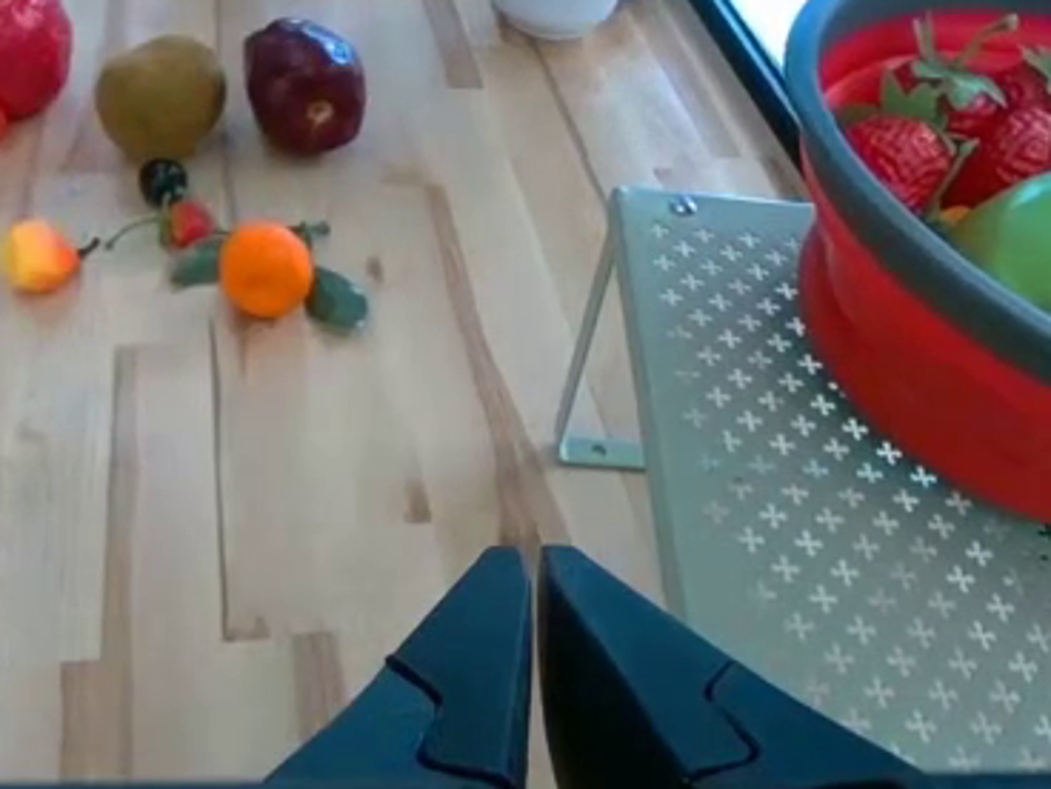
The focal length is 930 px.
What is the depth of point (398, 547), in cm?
38.0
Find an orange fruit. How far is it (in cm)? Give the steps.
Position in the image: (269, 267)
Edge pixels: (218, 270), (312, 270)
Span in pixels = 312 - 218 = 94 px
Actual span: about 4.3 cm
Depth = focal length * actual span / span in pixels = 930 * 4.3 / 94 = 42.5 cm
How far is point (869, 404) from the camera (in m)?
0.252
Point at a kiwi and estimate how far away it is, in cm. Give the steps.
Position in the image: (161, 87)
Edge pixels: (102, 127), (223, 75)
Span in pixels = sqrt((223 - 102)^2 + (127 - 75)^2) = 132 px
Actual span: about 6.9 cm
Depth = focal length * actual span / span in pixels = 930 * 6.9 / 132 = 48.6 cm
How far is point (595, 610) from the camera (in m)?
0.086
